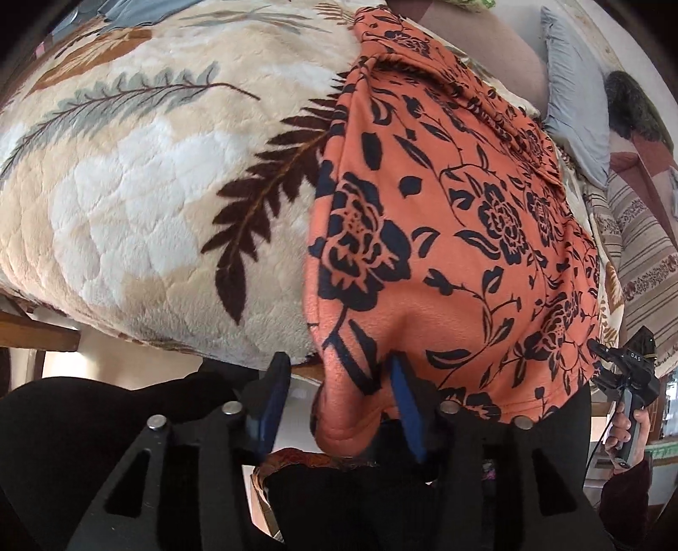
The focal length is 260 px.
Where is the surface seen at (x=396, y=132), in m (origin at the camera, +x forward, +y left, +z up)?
(0.142, -0.038, 0.102)

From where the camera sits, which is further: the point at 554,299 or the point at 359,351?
the point at 554,299

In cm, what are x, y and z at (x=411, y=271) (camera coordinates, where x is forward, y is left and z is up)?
(12.9, -3.7, 1.0)

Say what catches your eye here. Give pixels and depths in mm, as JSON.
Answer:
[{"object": "orange floral garment", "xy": [445, 221], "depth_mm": 143}, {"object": "cream plush blanket", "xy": [140, 178], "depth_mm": 87}]

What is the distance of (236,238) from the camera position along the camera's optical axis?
106mm

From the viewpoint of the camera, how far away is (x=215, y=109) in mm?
103

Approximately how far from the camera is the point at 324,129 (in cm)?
12.7

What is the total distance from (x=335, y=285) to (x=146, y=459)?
98 mm

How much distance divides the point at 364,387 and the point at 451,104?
29.9cm

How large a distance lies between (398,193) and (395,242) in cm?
2.9

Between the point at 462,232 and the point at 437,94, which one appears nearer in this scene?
the point at 462,232

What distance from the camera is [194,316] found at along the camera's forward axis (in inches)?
4.38

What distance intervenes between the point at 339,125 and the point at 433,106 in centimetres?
11.2

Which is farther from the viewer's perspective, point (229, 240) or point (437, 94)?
point (437, 94)

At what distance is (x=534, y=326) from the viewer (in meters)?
0.18

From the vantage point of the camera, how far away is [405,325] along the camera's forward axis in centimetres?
12.3

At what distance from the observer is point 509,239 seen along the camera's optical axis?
172 mm

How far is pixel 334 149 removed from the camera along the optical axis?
4.63 inches
